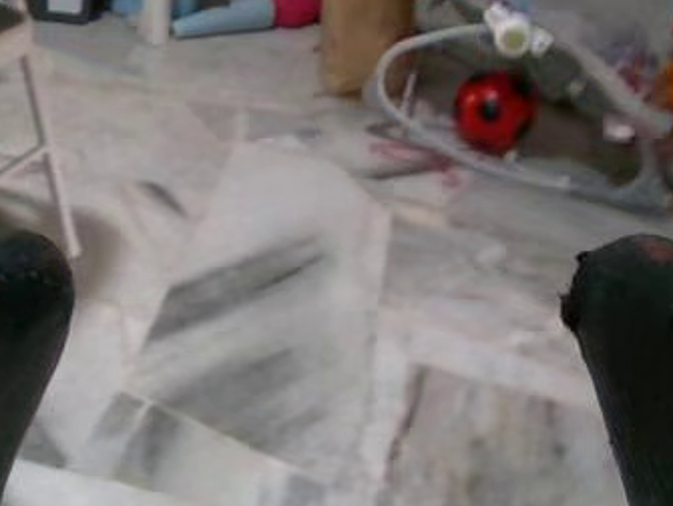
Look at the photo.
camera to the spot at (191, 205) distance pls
132.7 cm
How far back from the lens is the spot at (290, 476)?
97.9 cm
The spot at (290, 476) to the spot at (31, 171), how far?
68.2 cm
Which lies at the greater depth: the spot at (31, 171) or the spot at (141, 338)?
the spot at (31, 171)
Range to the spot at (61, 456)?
92.6 cm
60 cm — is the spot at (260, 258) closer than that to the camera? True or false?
false
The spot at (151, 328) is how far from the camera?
110.6 cm
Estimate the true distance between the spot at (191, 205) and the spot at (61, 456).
51.6 cm
